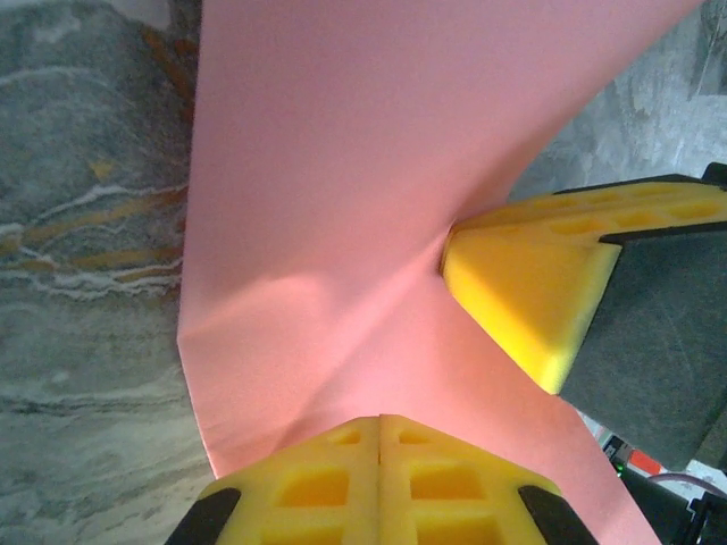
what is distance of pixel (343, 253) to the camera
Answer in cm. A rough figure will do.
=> I'd say 9 cm.
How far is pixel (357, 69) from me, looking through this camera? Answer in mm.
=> That's 74 mm.
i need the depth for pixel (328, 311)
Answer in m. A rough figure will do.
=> Roughly 0.09 m from the viewpoint.
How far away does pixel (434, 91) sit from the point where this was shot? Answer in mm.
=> That's 88 mm.
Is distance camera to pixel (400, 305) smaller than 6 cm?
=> Nope
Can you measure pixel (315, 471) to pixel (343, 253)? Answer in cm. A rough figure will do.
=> Looks like 4 cm.
